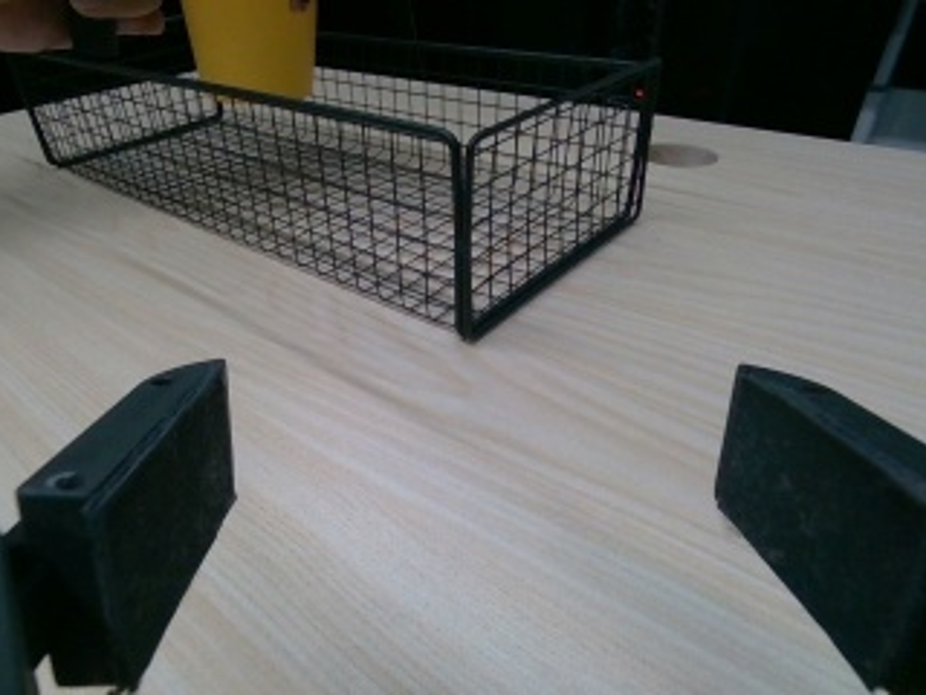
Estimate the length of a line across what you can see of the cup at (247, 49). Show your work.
Physical size ~ 6.4 cm
Endpoints: (192, 49), (313, 49)
Apparent size = 313 - 192 = 121 px
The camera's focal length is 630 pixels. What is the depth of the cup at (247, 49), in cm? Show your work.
Depth = focal length * physical size / apparent size = 630 * 6.4 / 121 = 33.3 cm
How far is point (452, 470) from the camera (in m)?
0.188
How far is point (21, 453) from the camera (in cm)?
20.3
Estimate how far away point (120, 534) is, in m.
0.061
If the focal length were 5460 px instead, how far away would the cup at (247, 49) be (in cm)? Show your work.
Depth = focal length * physical size / apparent size = 5460 * 6.4 / 121 = 288.8 cm
